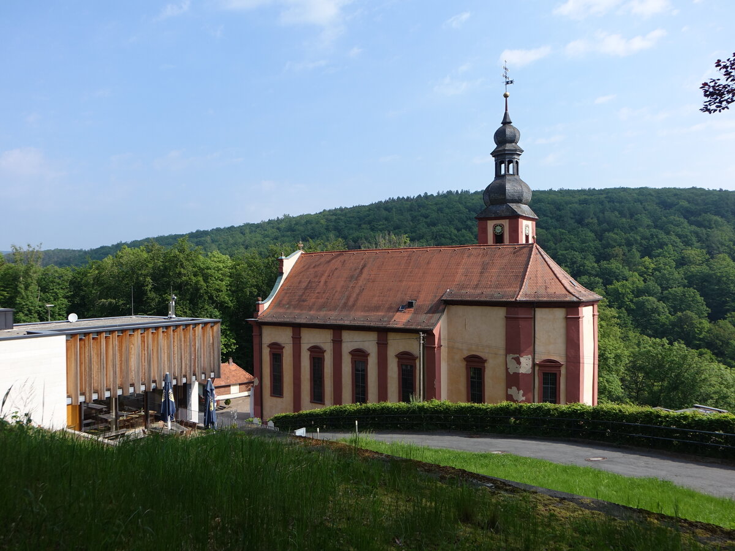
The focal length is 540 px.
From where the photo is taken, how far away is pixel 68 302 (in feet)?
194

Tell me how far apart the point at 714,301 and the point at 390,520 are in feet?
246

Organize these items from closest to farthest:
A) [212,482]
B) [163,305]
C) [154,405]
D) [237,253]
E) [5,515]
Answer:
[5,515]
[212,482]
[154,405]
[163,305]
[237,253]

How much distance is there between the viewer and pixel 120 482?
400cm

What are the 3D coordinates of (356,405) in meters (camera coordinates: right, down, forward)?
(-0.48, 5.78, 23.81)

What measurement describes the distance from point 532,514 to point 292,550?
2.14m

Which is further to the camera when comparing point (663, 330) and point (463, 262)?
point (663, 330)

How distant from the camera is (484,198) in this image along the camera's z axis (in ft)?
125

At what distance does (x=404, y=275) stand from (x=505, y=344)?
23.3 ft

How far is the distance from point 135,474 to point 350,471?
1988 millimetres

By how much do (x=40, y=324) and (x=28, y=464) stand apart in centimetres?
2291

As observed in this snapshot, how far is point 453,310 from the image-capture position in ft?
87.8

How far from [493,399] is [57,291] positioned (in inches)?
2041

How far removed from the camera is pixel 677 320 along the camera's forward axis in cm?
6297

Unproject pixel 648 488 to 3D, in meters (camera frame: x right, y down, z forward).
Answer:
(5.67, 4.30, 10.83)

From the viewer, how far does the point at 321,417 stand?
950 inches

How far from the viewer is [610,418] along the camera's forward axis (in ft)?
58.0

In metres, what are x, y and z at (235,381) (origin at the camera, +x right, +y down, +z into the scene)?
(-9.89, 7.92, 40.16)

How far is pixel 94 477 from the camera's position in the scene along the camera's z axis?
4043 millimetres

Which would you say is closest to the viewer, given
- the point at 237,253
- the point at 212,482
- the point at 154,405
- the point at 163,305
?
the point at 212,482

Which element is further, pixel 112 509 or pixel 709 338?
pixel 709 338

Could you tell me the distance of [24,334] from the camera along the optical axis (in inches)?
695

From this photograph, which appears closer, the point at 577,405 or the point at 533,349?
the point at 577,405
